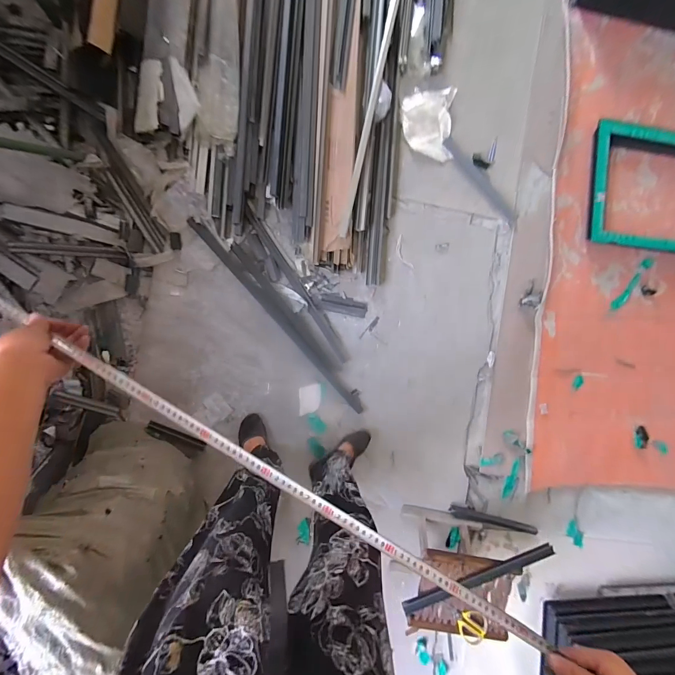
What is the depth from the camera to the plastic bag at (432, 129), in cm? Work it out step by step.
Edge pixels: (439, 89), (439, 162)
Real size across the view ≈ 27.8 cm
Apparent size = 162 - 89 = 73 px
Focal length ≈ 340 px
Depth = focal length * real size / apparent size = 340 * 27.8 / 73 = 129.5 cm
